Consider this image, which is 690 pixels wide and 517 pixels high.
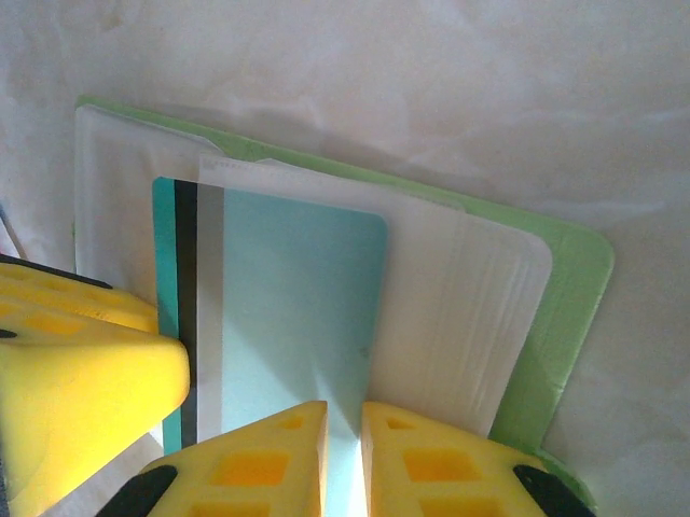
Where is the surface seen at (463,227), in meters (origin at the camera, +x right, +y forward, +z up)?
(0.021, 0.076, 0.006)

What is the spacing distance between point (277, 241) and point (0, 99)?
165mm

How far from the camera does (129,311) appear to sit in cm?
11.3

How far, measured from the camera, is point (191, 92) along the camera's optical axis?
10.9cm

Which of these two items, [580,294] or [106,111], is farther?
[106,111]

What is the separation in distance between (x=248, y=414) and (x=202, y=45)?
92 mm

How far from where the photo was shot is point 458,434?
0.07 metres

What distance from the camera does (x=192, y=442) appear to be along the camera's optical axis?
0.12 meters

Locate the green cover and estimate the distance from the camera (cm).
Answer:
[571,313], 6.8 cm

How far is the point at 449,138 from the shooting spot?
7.4cm

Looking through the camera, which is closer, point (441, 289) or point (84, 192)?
point (441, 289)

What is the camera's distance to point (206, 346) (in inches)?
4.05

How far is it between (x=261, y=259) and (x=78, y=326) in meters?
0.04

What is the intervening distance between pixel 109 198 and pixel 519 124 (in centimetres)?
12.9

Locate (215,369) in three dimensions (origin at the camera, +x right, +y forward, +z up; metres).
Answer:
(-0.032, 0.104, -0.026)

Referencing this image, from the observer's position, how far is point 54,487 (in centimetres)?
7.9

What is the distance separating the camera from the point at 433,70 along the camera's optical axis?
0.242ft
